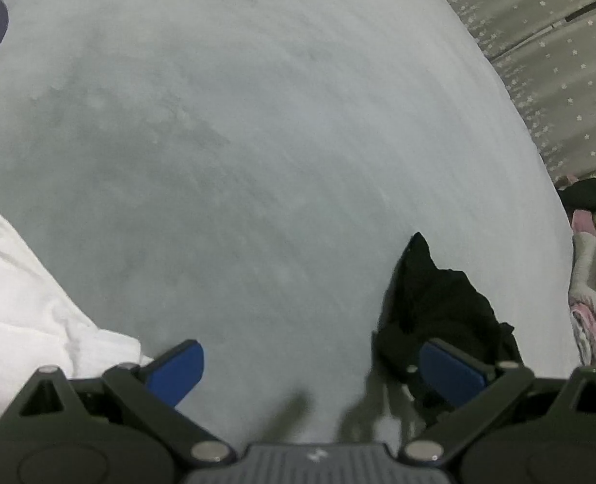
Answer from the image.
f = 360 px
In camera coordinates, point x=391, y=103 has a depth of 14.1 in.
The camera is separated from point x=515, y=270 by 18.5 in.
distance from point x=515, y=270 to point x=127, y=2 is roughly 22.1 in
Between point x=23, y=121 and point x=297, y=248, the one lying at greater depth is point x=297, y=248.
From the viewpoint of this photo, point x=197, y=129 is 7.4 in away.
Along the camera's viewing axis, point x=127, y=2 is 7.1 in out.
